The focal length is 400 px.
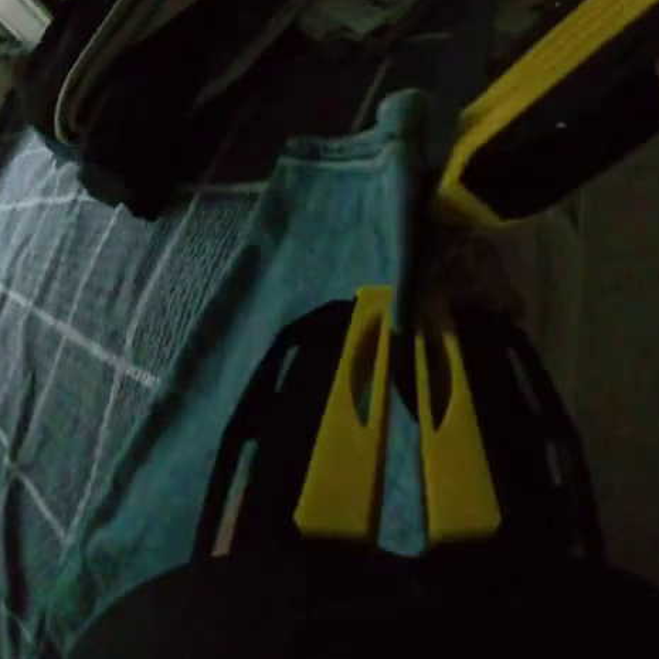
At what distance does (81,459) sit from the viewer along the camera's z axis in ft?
1.115

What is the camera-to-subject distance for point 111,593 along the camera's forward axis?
268 millimetres

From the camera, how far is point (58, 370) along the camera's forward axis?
0.409 m

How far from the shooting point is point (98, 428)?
0.338m

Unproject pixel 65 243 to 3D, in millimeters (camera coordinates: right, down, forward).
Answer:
(-391, -114, 518)

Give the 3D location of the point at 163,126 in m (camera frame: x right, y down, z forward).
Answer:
(-0.200, -0.224, 0.409)

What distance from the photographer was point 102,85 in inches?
13.18

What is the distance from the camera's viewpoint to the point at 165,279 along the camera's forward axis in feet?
1.148

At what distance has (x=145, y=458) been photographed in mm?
298

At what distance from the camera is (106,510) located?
300mm

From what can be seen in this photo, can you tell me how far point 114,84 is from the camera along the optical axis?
0.336m

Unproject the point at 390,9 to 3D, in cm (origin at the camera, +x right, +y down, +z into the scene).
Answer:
(5.4, -35.8, 35.6)
